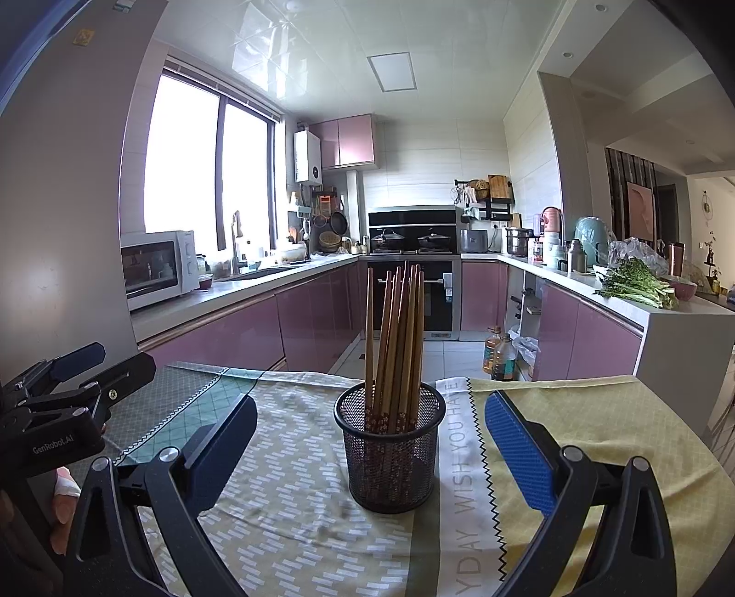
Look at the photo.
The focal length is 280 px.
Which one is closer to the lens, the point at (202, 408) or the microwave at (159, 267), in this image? The point at (202, 408)
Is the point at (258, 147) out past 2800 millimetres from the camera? No
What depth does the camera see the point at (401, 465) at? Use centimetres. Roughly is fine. 19 centimetres
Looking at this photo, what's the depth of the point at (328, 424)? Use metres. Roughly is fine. 0.33 metres
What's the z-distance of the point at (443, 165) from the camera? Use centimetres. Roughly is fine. 249 centimetres
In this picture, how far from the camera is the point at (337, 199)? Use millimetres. 2774 millimetres
